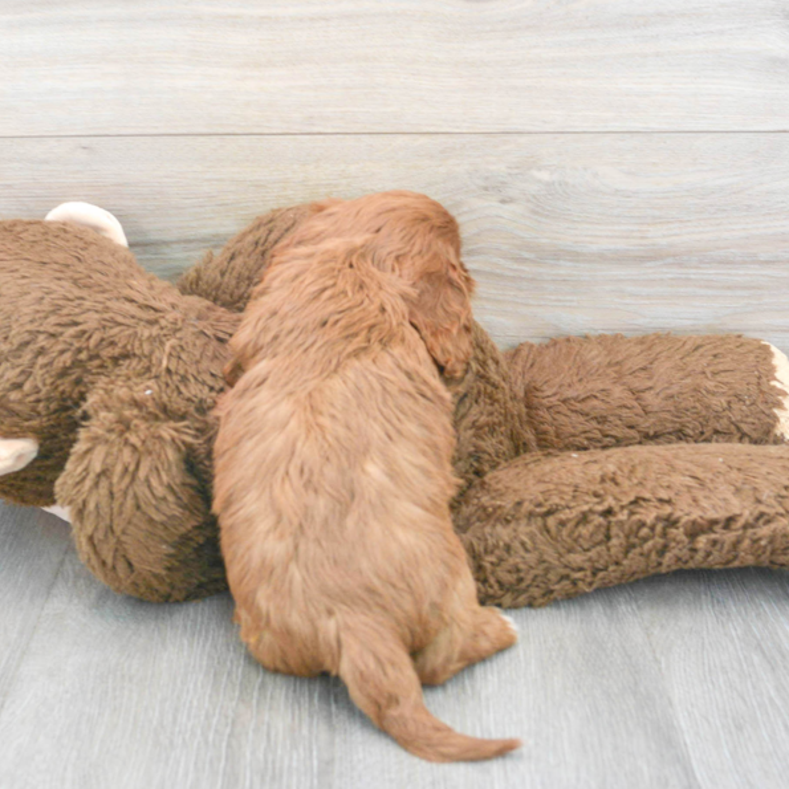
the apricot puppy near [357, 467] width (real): 11 cm
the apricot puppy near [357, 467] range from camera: 62 cm
